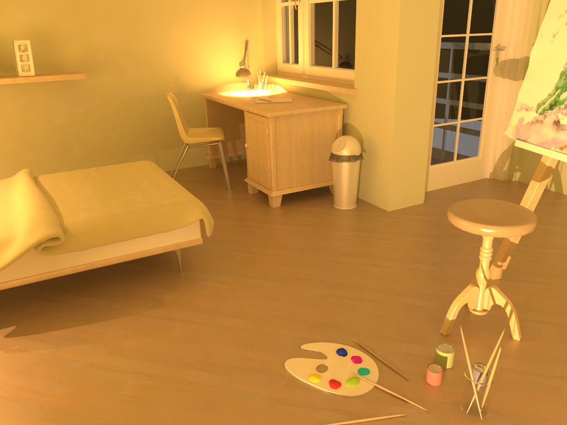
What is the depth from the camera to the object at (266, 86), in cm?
463.1
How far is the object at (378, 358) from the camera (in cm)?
201.3
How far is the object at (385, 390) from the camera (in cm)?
183.1
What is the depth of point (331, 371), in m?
1.97
